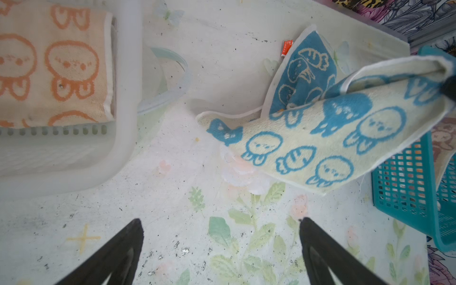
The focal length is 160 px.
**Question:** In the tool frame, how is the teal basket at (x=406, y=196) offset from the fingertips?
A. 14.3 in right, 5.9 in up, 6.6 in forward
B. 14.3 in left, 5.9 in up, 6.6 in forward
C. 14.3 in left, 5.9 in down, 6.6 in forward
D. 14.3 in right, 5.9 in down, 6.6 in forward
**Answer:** D. 14.3 in right, 5.9 in down, 6.6 in forward

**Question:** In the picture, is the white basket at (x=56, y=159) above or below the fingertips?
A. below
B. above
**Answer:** B. above

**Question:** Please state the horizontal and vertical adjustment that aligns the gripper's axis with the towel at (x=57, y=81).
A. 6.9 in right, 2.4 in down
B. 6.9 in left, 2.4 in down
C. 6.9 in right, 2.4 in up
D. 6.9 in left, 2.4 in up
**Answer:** D. 6.9 in left, 2.4 in up

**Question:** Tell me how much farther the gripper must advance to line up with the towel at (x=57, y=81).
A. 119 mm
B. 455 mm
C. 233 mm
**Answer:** A. 119 mm

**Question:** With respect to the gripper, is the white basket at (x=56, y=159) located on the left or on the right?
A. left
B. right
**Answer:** A. left

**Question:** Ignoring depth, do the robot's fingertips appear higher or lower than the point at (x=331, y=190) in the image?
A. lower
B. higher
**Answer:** A. lower

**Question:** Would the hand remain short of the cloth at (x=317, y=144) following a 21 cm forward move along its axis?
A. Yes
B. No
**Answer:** B. No

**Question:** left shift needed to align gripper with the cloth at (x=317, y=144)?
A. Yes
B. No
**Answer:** B. No

